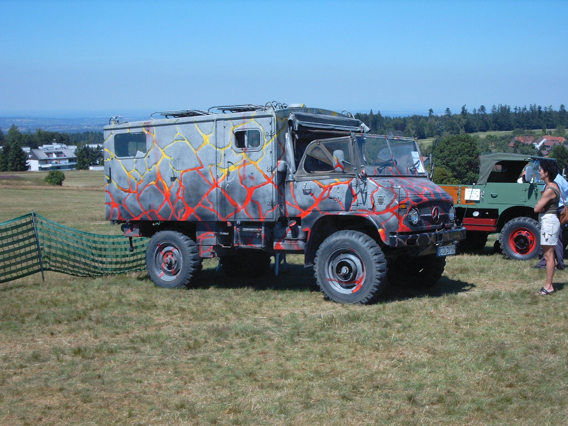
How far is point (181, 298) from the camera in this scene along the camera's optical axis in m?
9.98

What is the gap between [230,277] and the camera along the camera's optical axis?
1223 cm

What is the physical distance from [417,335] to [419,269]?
10.4 feet

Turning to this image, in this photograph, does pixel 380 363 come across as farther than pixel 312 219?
No

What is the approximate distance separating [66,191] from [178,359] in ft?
174

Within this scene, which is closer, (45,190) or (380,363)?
(380,363)

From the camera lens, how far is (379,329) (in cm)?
749

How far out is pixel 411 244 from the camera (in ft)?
28.3

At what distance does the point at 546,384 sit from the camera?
5566 mm

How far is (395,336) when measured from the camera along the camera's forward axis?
7.14 metres

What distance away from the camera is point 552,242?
9062 millimetres

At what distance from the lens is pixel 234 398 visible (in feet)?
17.8

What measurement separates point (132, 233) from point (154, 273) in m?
0.95

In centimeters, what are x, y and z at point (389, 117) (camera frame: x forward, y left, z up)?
(1474, -249, 226)

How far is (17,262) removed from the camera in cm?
1116

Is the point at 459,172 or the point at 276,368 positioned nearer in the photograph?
the point at 276,368

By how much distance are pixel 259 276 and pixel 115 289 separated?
2852 millimetres

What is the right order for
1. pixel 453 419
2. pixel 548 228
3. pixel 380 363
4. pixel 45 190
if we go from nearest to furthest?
pixel 453 419, pixel 380 363, pixel 548 228, pixel 45 190

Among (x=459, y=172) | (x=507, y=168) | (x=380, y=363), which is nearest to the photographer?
(x=380, y=363)

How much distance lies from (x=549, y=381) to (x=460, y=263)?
7183 millimetres

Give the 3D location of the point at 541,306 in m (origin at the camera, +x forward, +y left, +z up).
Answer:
(8.54, -3.54, -1.28)

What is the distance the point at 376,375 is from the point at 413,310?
2.60 m

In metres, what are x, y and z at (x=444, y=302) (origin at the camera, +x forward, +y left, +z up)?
(8.86, -2.29, -1.27)
